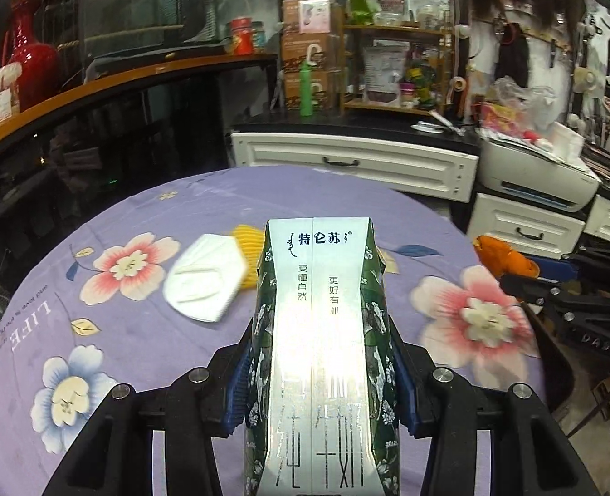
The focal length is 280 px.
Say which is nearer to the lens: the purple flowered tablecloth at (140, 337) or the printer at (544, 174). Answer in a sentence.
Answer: Between the purple flowered tablecloth at (140, 337) and the printer at (544, 174), the one that comes first in depth is the purple flowered tablecloth.
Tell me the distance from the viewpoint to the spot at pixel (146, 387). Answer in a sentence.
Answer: The spot at pixel (146, 387) is at a depth of 19.9 centimetres.
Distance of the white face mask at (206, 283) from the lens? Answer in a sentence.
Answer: From where the picture was taken, the white face mask at (206, 283) is about 27.0 centimetres away.
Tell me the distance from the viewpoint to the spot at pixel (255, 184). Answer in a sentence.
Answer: The z-distance from the camera to the spot at pixel (255, 184) is 50.5 centimetres.
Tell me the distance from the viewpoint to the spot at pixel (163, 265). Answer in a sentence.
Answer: From where the picture was taken, the spot at pixel (163, 265) is about 33.4 centimetres away.
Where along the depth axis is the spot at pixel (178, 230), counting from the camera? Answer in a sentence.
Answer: Looking through the camera, the spot at pixel (178, 230) is about 40.2 centimetres away.
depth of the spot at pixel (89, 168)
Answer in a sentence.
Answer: From where the picture was taken, the spot at pixel (89, 168) is about 126.8 centimetres away.
